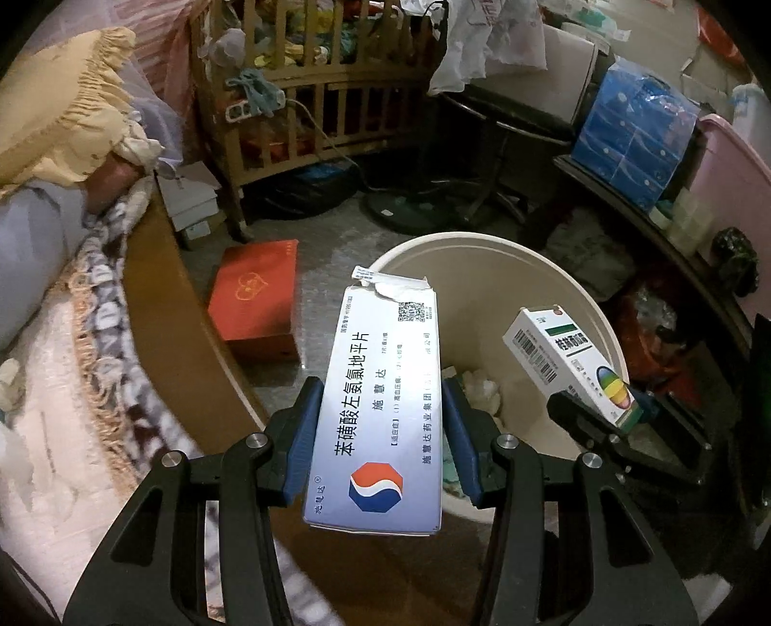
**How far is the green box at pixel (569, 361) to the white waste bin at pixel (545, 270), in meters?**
0.176 meters.

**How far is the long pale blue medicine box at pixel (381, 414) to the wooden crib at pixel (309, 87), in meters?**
0.927 meters.

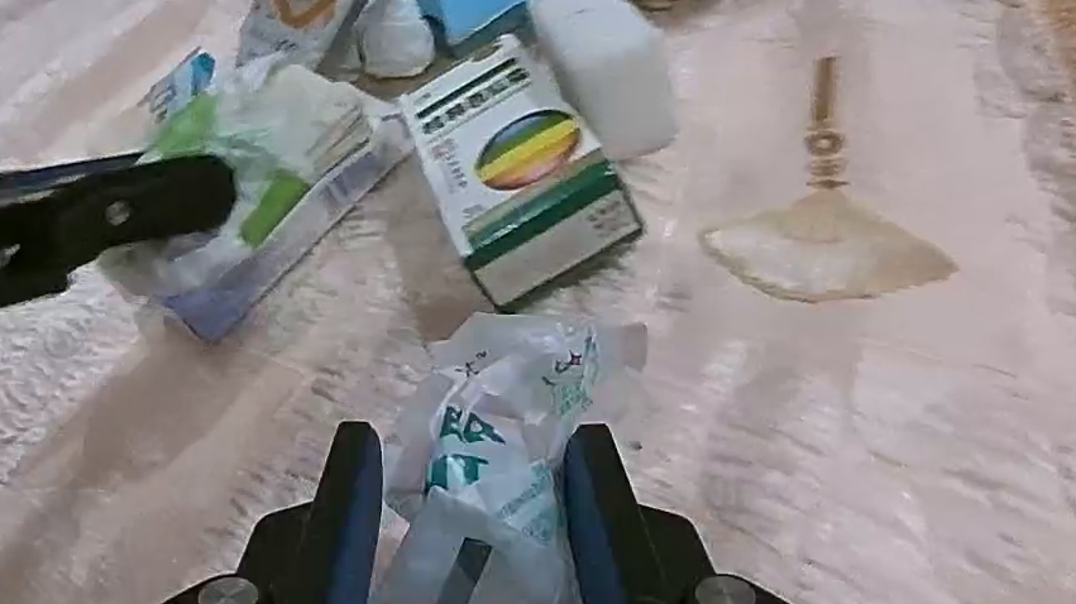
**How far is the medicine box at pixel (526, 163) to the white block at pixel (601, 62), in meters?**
0.038 meters.

